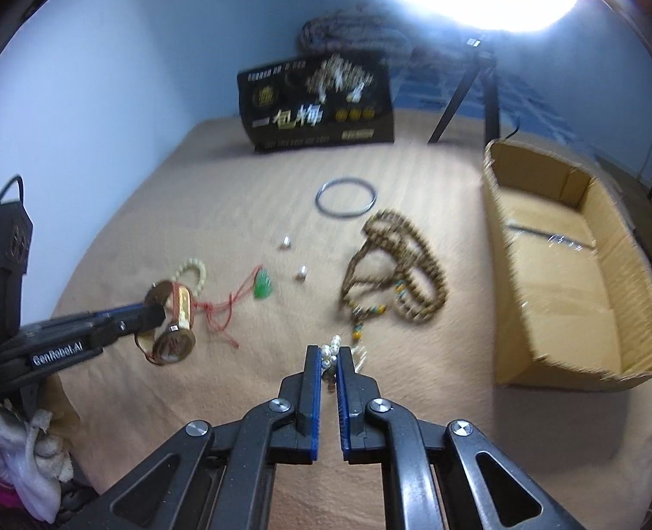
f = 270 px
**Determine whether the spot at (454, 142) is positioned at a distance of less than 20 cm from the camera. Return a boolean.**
false

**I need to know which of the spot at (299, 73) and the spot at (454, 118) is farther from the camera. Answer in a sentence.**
The spot at (454, 118) is the more distant one.

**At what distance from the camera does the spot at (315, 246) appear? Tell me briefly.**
Looks like 26.6 cm.

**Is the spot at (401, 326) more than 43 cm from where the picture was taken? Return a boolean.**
false

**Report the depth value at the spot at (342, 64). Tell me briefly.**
30.7 cm or so.

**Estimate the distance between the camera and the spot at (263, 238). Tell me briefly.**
Roughly 28.7 cm.

